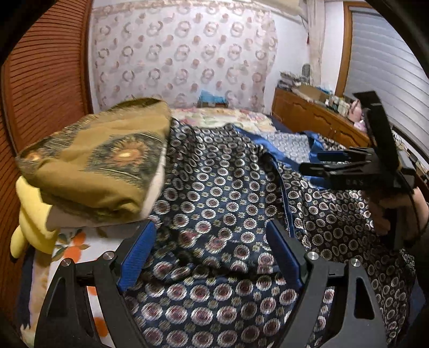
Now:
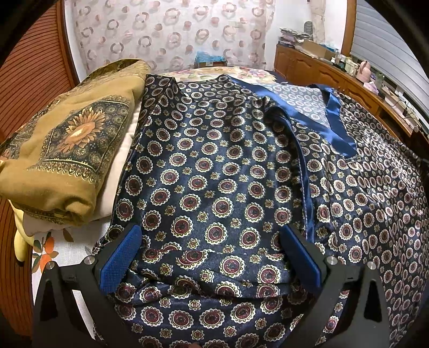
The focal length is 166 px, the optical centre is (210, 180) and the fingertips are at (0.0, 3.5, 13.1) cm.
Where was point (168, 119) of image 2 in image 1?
[190, 159]
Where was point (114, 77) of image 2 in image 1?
[144, 113]
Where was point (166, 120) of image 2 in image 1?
[188, 159]
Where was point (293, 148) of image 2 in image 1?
[278, 180]
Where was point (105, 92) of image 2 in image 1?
[141, 126]
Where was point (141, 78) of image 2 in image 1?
[167, 119]
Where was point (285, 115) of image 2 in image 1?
[274, 159]
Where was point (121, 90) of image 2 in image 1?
[155, 128]
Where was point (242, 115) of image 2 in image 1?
[242, 159]
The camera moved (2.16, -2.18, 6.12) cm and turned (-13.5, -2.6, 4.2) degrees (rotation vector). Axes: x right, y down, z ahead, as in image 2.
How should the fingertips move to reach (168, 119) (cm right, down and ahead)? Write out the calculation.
Match in image 1: (190, 159)
Lens distortion: too large to triangulate
Estimated depth ≈ 15.8 cm
Right of the camera ≈ -4.3 cm
Down from the camera ≈ -6.2 cm
Offset = (right, down, depth) - fingertips = (-4.3, -6.2, 15.8) - (0.0, 3.5, 13.1) = (-4.3, -9.7, 2.7) cm
Between the fingers? no
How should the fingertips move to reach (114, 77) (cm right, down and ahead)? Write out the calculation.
Match in image 1: (144, 113)
Lens distortion: too large to triangulate
Estimated depth ≈ 17.9 cm
Right of the camera ≈ -14.2 cm
Down from the camera ≈ -15.2 cm
Offset = (right, down, depth) - fingertips = (-14.2, -15.2, 17.9) - (0.0, 3.5, 13.1) = (-14.2, -18.7, 4.8) cm
Between the fingers? no
